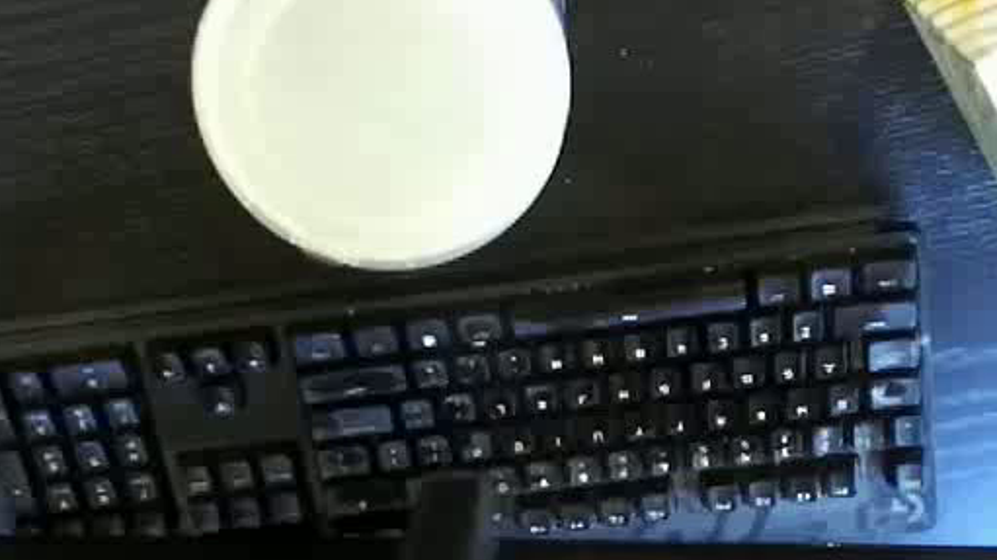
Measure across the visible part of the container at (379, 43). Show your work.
True span ≈ 10.3 cm
Opposite edges: (196, 40), (566, 40)
Apparent span = 566 − 196 = 370 px
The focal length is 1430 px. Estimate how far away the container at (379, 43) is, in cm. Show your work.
Distance from the camera = focal length × true span / apparent span = 1430 × 10.3 / 370 = 39.8 cm
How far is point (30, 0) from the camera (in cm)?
59.1
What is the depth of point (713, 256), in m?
0.650
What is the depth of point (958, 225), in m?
0.660
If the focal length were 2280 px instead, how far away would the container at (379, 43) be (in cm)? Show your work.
Distance from the camera = focal length × true span / apparent span = 2280 × 10.3 / 370 = 63.5 cm
